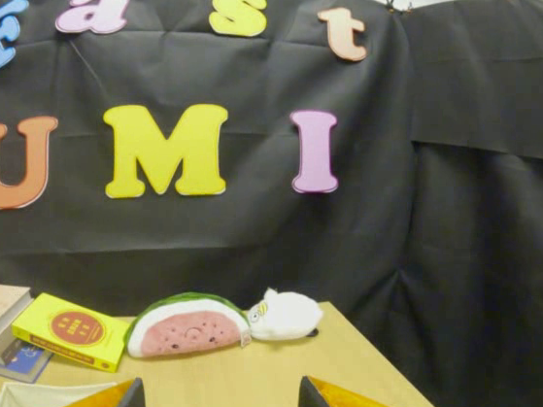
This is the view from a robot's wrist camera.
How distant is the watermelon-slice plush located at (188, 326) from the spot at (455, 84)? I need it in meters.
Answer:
roughly 1.202 meters
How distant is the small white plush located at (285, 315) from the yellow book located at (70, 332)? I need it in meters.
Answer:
roughly 0.510 meters
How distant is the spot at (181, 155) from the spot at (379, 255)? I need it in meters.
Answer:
roughly 0.798 meters
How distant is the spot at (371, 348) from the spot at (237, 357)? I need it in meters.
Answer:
roughly 0.339 meters
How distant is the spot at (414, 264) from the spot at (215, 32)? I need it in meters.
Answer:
roughly 1.167 meters
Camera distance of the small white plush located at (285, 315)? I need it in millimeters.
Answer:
roughly 707 millimeters
